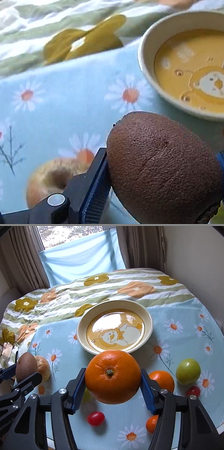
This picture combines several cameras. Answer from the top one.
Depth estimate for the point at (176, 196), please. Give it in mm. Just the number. 87
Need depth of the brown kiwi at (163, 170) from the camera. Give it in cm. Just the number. 9.1
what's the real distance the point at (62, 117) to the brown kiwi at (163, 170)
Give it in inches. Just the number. 8.6
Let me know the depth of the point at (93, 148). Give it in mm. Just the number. 264
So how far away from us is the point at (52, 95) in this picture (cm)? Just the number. 31.6
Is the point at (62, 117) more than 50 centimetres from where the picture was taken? No.
